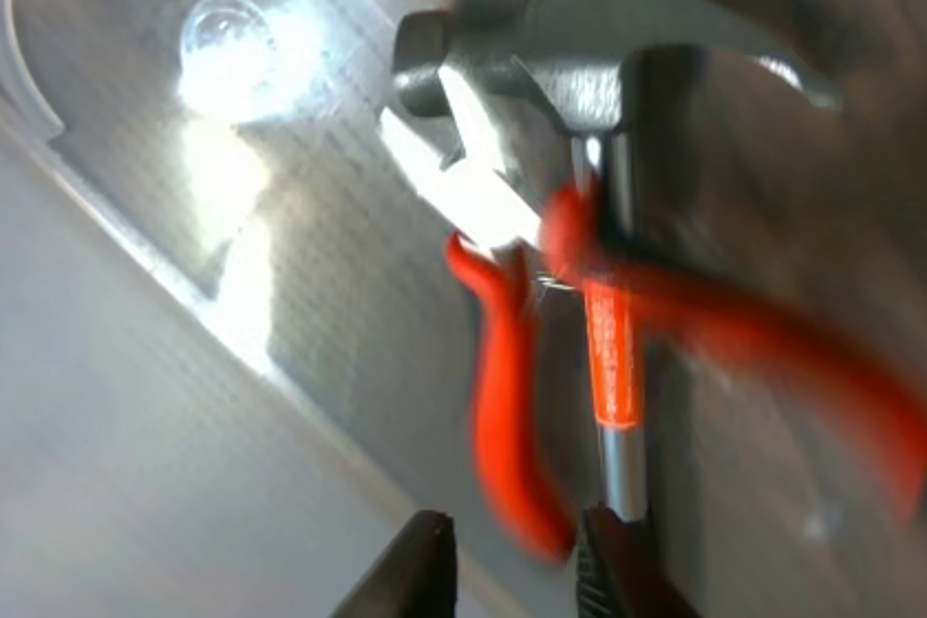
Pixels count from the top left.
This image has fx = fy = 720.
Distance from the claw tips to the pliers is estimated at 6.8 centimeters.
